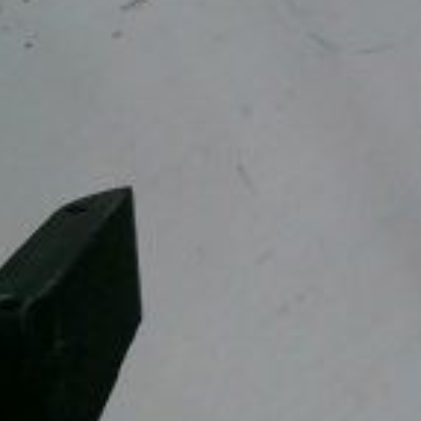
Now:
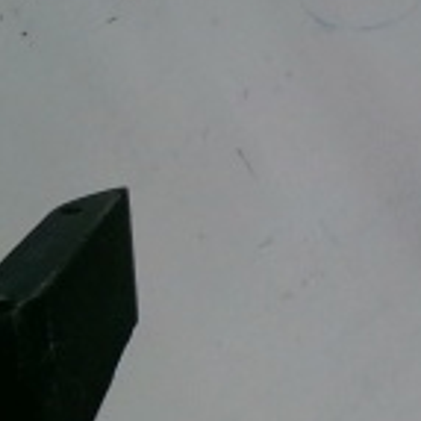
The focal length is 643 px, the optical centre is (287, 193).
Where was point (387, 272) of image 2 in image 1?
[380, 288]
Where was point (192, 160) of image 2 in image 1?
[193, 175]
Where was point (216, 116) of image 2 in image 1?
[217, 132]
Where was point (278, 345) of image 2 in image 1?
[272, 358]
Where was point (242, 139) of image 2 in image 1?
[243, 156]
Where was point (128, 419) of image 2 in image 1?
out of view
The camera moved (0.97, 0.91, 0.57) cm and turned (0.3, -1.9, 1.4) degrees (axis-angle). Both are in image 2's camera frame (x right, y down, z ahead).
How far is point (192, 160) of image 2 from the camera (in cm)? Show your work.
Match in image 1: (193, 175)
Lens distortion: small
Without the rotation = (193, 175) rotated by (-0.3, 1.9, -1.4) degrees = (214, 180)
Disparity in x = 214 - 192 = 22 px
Pixels from centre = 214 - 287 = -73 px
Depth = (focal length · move right - pixels from centre · move ahead) / disparity = (643 · 0.97 - (-73) · 0.57) / 22 = (623.71 - (-41.61)) / 22 = 665.32 / 22 = 30.2 cm
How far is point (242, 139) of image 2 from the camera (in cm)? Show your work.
Match in image 1: (243, 156)
Lens distortion: small
Without the rotation = (243, 156) rotated by (-0.3, 1.9, -1.4) degrees = (264, 160)
Disparity in x = 264 - 242 = 22 px
Pixels from centre = 264 - 287 = -23 px
Depth = (focal length · move right - pixels from centre · move ahead) / disparity = (643 · 0.97 - (-23) · 0.57) / 22 = (623.71 - (-13.11)) / 22 = 636.82 / 22 = 28.9 cm
